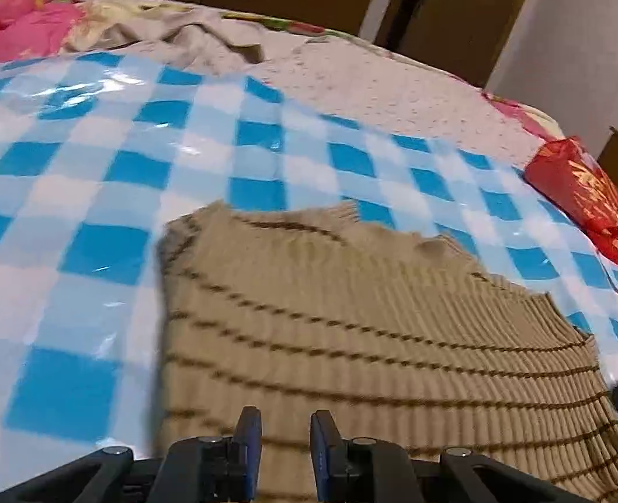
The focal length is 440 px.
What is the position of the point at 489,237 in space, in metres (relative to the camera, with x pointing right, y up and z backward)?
(0.225, 0.023, -0.513)

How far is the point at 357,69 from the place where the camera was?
2.884 feet

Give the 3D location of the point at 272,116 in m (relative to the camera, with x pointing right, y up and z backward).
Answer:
(-0.043, 0.169, -0.523)

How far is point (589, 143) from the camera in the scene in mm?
1995

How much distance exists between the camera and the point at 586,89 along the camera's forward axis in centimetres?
203.8

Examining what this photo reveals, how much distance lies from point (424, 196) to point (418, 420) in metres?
0.330

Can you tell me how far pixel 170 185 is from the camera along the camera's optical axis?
36.6 cm

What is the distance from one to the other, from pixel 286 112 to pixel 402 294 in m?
0.314

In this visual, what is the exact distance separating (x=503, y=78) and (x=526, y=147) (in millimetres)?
2361

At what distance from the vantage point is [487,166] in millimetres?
638

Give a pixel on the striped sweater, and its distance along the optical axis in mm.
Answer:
(373,333), 288 mm

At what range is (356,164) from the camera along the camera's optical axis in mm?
513

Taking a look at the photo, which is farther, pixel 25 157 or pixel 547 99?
pixel 547 99

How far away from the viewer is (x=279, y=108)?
21.44 inches

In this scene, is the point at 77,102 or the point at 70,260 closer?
the point at 70,260

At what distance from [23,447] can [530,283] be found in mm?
503

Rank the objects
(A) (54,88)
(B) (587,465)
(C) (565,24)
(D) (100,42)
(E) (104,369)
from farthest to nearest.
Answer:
(C) (565,24) → (D) (100,42) → (A) (54,88) → (B) (587,465) → (E) (104,369)

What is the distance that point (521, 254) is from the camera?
50.5cm
